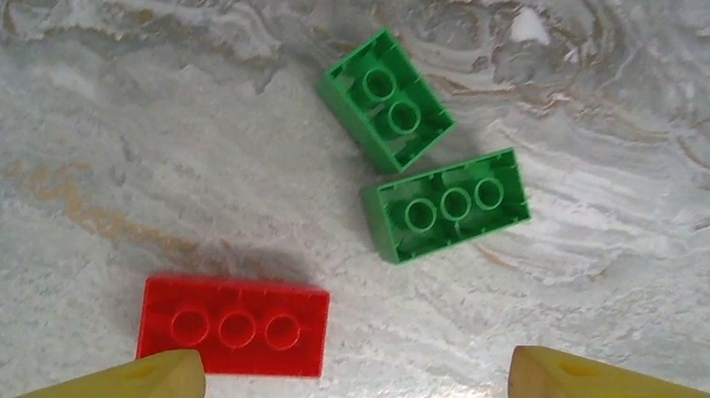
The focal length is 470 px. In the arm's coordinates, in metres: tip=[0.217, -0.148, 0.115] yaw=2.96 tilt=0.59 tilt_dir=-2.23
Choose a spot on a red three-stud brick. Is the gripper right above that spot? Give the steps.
Red three-stud brick: pixel (235, 327)
Going straight down, the gripper lands at: (289, 310)
Gap right in the picture: about -0.019 m
Gap up in the picture: about -0.006 m
Picture right, in the arm's axes = (cos(yaw), sin(yaw)) = (cos(2.96), sin(2.96)) = (-0.984, 0.181)
Picture up, in the arm's axes = (-sin(yaw), cos(yaw)) = (-0.181, -0.984)
Move = gap right * picture right + gap up * picture up = -0.019 * (-0.984, 0.181) + (-0.006) * (-0.181, -0.984) = (0.020, 0.002) m
Target = tip + move = (0.217, -0.148) + (0.020, 0.002) = (0.237, -0.146) m
Length of the move = sqrt(0.020^2 + 0.002^2) = 0.02010 m
Lined up (within 0.02 m)? 0.02010 >= 0.02, so no
